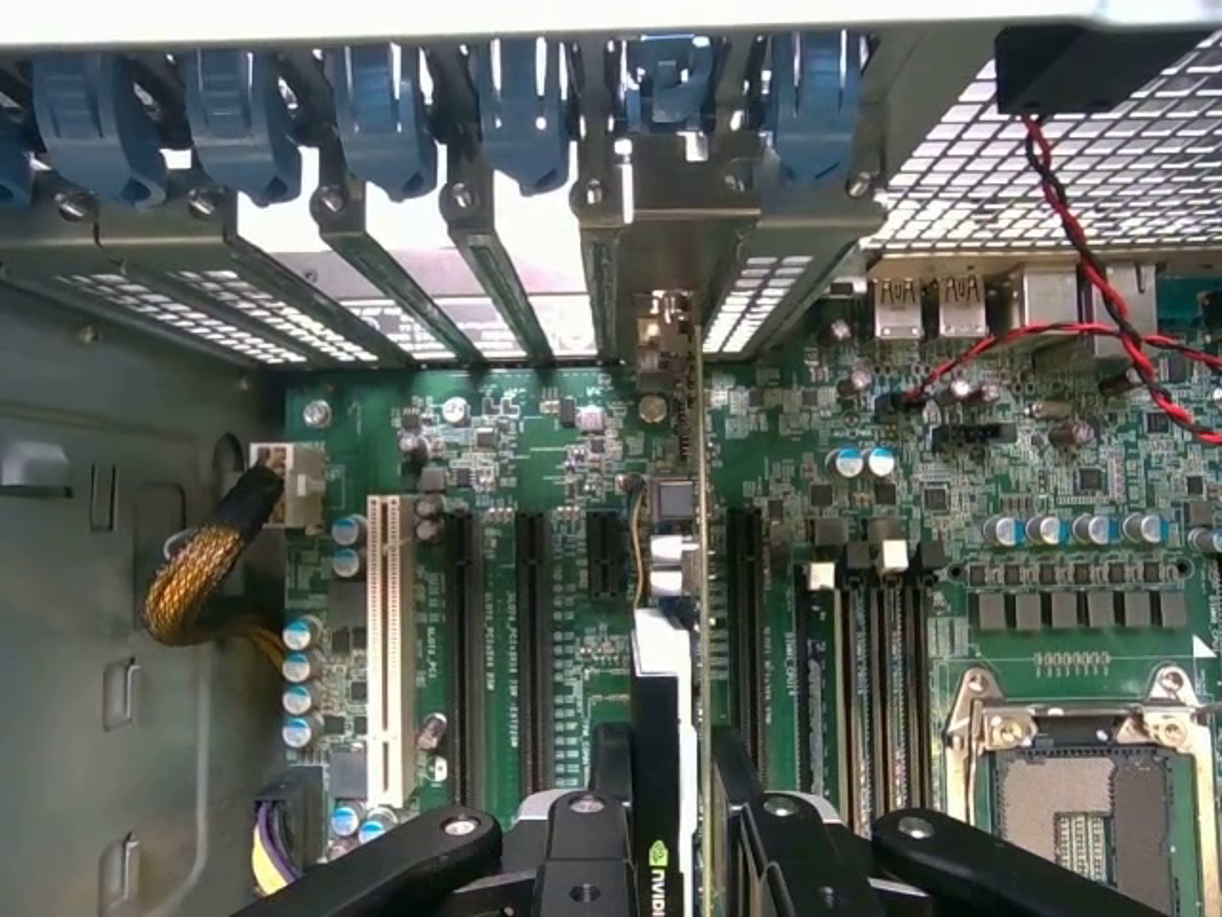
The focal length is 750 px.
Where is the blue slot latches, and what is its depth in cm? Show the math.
Pixel: (382, 96)
Opposite edges: (340, 130), (423, 114)
Apparent size = √((423 − 340)² + (130 − 114)²) = 85 px
True size ≈ 1.1 cm
Depth = focal length × true size / apparent size = 750 × 1.1 / 85 = 9.7 cm
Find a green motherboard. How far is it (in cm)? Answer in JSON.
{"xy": [495, 430], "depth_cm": 22.4}
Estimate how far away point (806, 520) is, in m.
0.221
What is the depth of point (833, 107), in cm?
9.9
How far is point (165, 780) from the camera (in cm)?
17.6
